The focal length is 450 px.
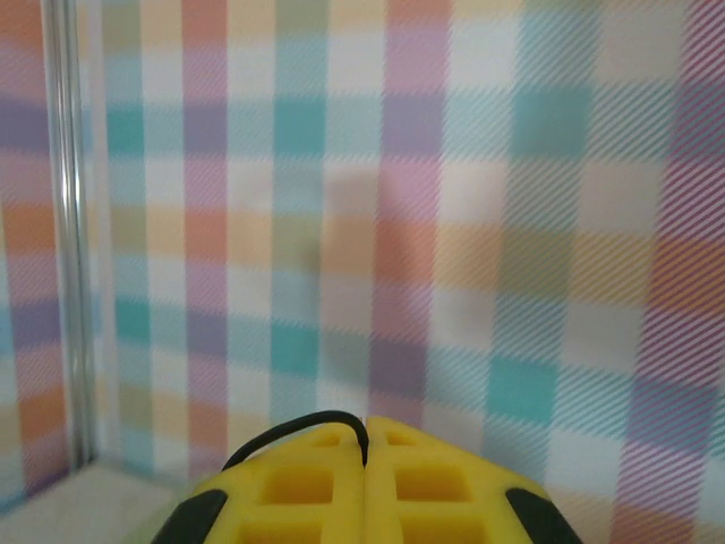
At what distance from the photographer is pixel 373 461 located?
70 mm

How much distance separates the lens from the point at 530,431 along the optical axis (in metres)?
0.609

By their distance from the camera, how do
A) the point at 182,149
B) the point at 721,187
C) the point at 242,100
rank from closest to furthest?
the point at 721,187 < the point at 242,100 < the point at 182,149

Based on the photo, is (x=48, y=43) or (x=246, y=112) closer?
(x=246, y=112)

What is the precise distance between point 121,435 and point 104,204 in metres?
0.464

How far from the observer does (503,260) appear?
593mm

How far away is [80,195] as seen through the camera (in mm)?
837

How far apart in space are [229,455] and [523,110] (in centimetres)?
73.4

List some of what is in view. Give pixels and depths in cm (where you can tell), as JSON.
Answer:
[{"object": "dark strand", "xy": [297, 428]}, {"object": "plaid wall", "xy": [453, 227], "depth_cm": 61.1}]

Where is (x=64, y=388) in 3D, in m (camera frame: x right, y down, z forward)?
(-0.580, 0.227, 0.873)

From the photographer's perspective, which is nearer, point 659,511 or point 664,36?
point 664,36

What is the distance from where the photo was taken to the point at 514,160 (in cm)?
57.2

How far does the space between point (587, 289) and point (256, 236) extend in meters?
0.489

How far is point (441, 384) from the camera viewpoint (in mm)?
645

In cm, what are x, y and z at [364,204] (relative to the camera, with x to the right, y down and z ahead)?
(1.0, -10.1, 65.1)

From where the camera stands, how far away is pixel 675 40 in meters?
0.497

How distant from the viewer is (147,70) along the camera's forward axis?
0.755 metres

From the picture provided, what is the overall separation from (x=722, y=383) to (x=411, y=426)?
0.393 metres
